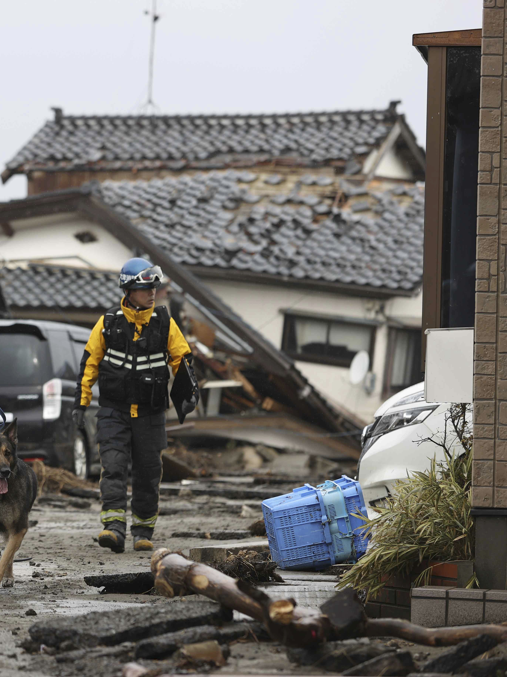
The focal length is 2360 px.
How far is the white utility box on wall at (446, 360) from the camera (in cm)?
1138.3
